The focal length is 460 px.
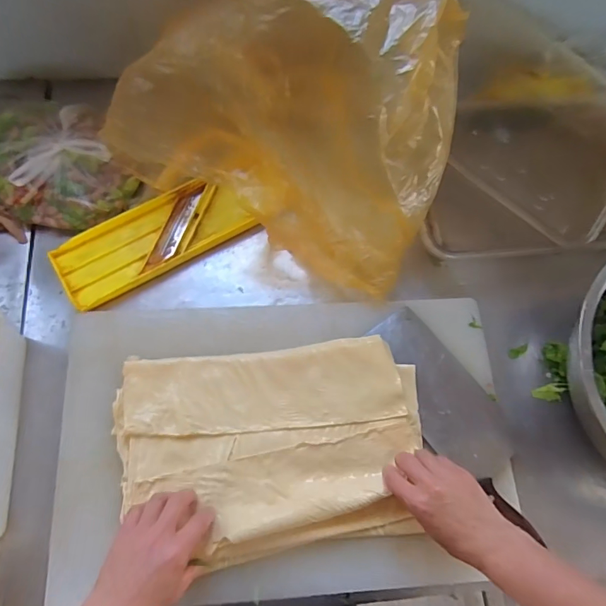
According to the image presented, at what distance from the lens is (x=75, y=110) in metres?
0.65

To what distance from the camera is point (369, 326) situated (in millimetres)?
617

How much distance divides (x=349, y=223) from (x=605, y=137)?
401 millimetres

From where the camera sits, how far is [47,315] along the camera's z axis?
60.8 centimetres

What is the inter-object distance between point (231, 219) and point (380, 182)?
217mm

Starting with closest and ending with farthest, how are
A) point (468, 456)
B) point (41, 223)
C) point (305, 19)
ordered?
point (305, 19) → point (468, 456) → point (41, 223)

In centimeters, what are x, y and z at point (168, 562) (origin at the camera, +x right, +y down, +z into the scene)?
(-12.6, 24.2, 41.3)

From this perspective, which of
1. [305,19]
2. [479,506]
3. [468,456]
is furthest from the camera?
[468,456]

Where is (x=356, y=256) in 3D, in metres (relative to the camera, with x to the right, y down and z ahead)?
(0.074, -0.063, 0.631)

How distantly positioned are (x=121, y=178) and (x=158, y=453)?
0.39 meters

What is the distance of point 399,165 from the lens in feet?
1.81

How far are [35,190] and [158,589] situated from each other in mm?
532

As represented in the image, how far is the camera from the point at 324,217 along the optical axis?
64.2 cm

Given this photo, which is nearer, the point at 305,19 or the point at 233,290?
the point at 305,19

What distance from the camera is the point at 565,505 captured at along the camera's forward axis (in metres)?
0.57

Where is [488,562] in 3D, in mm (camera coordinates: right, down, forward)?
(174, 244, 423)

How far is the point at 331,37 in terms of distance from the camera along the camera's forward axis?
506mm

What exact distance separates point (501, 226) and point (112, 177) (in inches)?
22.93

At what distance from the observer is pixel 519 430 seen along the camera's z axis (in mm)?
585

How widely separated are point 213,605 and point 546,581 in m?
0.33

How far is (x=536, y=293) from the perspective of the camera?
684 mm

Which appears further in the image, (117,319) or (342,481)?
(117,319)

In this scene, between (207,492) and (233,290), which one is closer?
(207,492)
